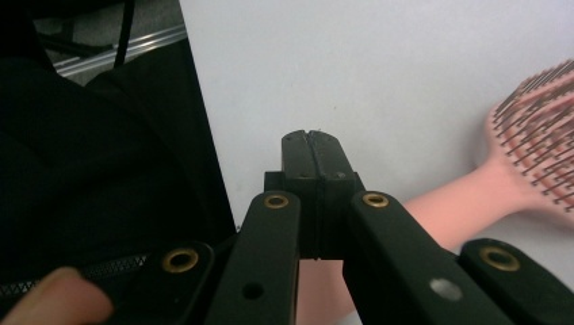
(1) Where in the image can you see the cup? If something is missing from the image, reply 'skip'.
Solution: skip
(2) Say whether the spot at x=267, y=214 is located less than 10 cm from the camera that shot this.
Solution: yep
